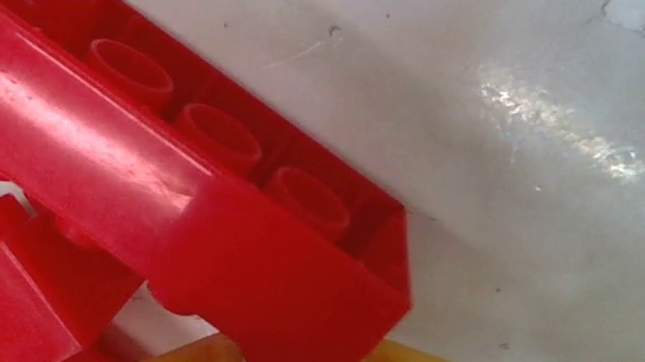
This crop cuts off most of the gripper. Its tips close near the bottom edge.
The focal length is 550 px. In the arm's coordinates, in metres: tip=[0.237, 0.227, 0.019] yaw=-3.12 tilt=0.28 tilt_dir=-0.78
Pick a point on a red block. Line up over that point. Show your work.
Red block: pixel (67, 97)
Where the gripper would land: (304, 322)
Gap right in the image ~ -0.023 m
Gap up in the image ~ 0.048 m
Image right, in the arm's axes = (cos(yaw), sin(yaw)) = (cos(-3.12), sin(-3.12)) = (-1.000, -0.022)
Image up, in the arm's axes = (-sin(yaw), cos(yaw)) = (0.022, -1.000)
Move = gap right * image right + gap up * image up = -0.023 * (-1.000, -0.022) + 0.048 * (0.022, -1.000) = (0.024, -0.047) m
Target = tip + move = (0.237, 0.227) + (0.024, -0.047) = (0.261, 0.180) m
Length of the move = sqrt(0.024**2 + (-0.047)**2) = 0.053 m
Lined up before moving (within 0.02 m)? 0.053 >= 0.02, so no
